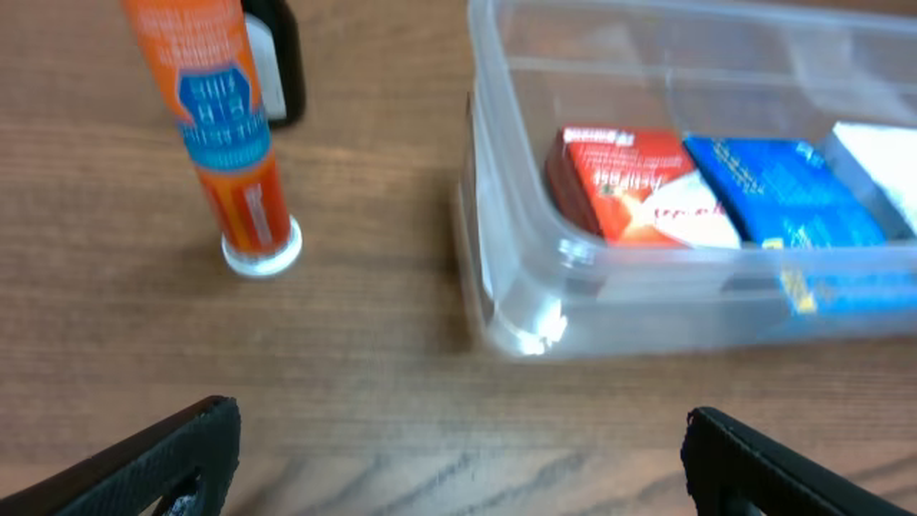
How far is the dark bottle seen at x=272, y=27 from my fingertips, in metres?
0.195 m

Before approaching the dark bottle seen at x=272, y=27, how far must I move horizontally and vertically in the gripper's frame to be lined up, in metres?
0.083 m left; 0.074 m up

